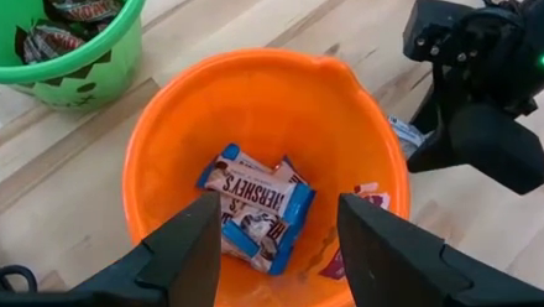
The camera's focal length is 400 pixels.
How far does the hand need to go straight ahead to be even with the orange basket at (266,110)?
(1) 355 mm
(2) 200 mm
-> (2) 200 mm
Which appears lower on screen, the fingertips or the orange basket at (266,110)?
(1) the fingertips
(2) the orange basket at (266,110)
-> (1) the fingertips
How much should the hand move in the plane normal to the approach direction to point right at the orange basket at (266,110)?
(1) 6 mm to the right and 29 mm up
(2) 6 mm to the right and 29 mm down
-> (2) 6 mm to the right and 29 mm down
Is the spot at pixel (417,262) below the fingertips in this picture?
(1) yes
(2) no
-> (1) yes
